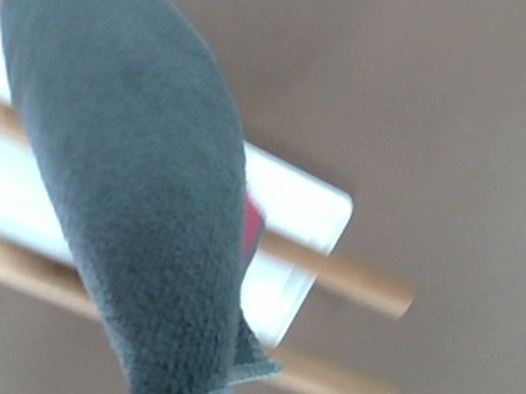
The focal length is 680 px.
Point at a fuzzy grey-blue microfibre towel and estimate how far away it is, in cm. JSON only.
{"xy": [122, 97], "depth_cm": 16.5}
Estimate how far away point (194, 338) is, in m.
0.132
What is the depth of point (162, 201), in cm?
14.6
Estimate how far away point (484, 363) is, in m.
0.456
